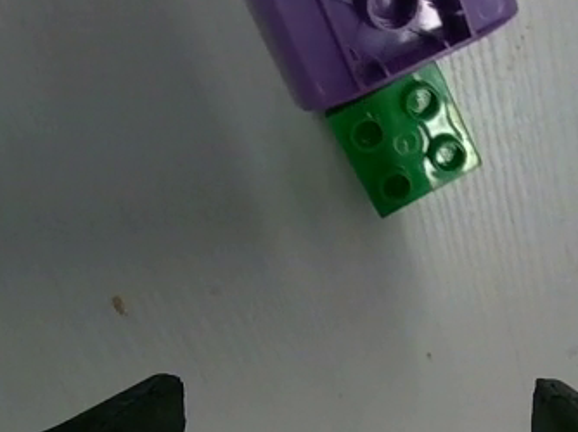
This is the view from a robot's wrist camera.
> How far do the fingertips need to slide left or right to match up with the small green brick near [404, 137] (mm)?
Right 12 millimeters
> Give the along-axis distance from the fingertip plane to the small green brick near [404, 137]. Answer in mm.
67 millimeters
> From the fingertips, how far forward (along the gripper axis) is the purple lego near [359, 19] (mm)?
76 millimeters
